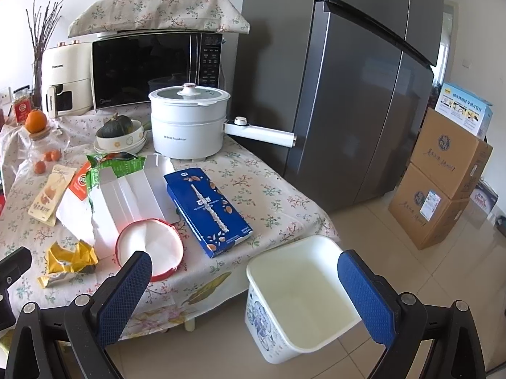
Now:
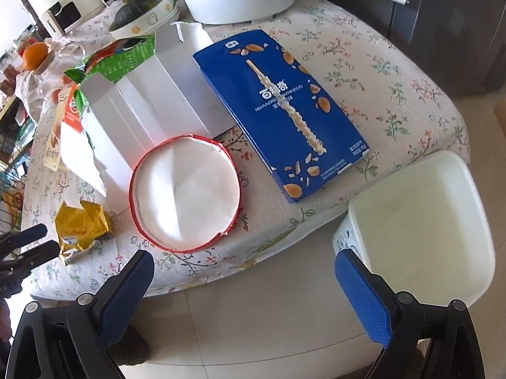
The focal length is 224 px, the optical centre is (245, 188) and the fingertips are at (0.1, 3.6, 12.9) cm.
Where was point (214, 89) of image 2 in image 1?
[173, 197]
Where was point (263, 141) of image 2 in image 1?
[196, 223]
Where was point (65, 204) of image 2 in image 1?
[56, 244]
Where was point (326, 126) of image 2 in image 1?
[229, 219]
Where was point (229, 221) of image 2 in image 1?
[177, 264]
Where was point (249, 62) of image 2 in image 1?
[192, 185]
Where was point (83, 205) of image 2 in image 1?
[80, 244]
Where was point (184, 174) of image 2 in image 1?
[151, 238]
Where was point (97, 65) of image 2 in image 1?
[107, 162]
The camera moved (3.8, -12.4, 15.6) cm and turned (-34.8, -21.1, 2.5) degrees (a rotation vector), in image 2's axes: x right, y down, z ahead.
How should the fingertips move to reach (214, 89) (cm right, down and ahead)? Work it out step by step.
Same point in image 1: (173, 197)
Lens distortion: too large to triangulate
Depth: about 19.7 cm
Right of the camera: about -2.9 cm
Down from the camera: about -9.4 cm
From the fingertips = (right, down, depth) - fingertips = (-2.9, -9.4, 19.7) - (0.1, 3.6, 12.9) = (-3.0, -13.0, 6.8) cm
Would the fingertips close on that exact spot? no
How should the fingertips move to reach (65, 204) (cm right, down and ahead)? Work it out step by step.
Same point in image 1: (56, 244)
Lens distortion: too large to triangulate
Depth: about 23.0 cm
Right of the camera: about -24.4 cm
Down from the camera: about 2.1 cm
From the fingertips = (right, down, depth) - fingertips = (-24.4, 2.1, 23.0) - (0.1, 3.6, 12.9) = (-24.5, -1.5, 10.1) cm
Would the fingertips close on that exact spot? no
